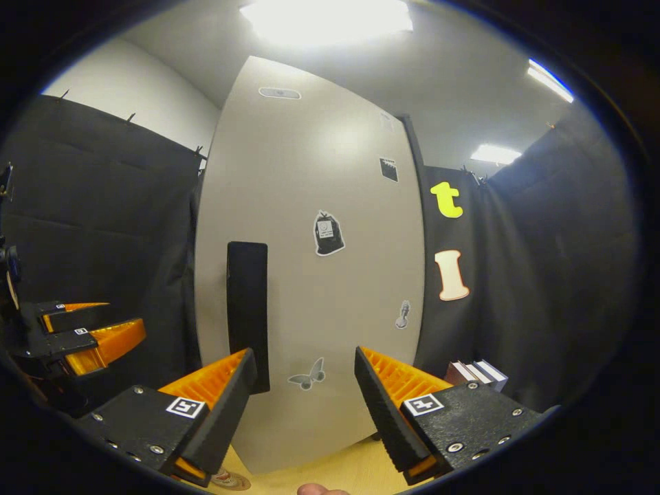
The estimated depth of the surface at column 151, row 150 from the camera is 28.4 inches.
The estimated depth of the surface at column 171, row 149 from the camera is 33.5 inches.
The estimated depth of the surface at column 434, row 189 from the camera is 37.4 inches.
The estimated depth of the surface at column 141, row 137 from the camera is 25.6 inches.
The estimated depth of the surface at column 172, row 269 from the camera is 29.6 inches.
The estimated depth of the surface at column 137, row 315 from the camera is 24.5 inches.
